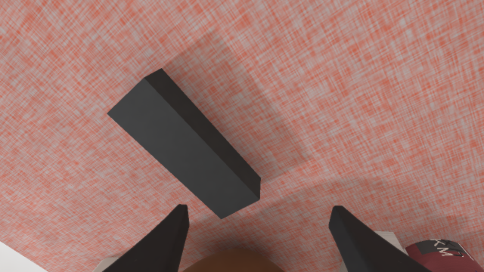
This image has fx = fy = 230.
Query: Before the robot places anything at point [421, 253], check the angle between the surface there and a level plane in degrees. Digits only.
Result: 88
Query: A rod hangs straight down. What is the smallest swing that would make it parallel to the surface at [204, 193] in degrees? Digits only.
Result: 90
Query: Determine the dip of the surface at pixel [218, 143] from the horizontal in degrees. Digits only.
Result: 90
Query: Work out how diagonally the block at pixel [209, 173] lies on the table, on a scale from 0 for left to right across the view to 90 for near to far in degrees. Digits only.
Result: 51
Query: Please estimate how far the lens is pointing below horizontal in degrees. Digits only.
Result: 61
